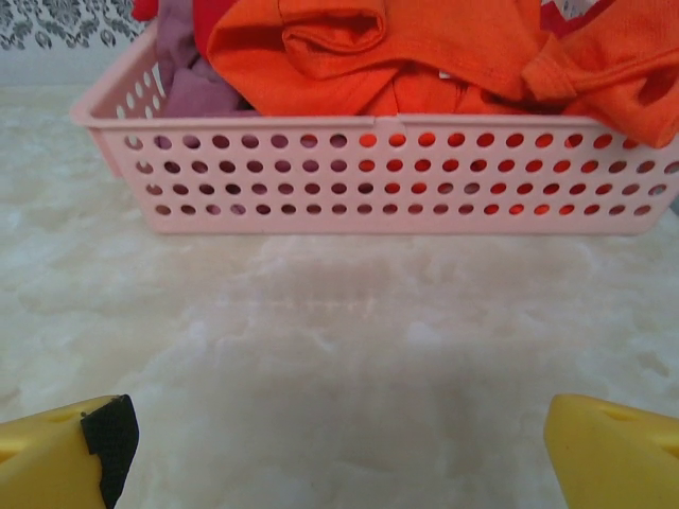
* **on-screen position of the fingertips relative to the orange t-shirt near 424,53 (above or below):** below
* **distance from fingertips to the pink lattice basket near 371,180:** 0.153 metres
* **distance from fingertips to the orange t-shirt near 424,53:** 0.186 metres
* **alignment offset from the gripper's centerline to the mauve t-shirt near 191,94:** left: 0.087 metres and up: 0.053 metres
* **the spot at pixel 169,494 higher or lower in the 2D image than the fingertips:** lower
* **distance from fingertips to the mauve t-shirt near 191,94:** 0.218 metres
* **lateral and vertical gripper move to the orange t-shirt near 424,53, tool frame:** right: 0.043 metres and up: 0.075 metres
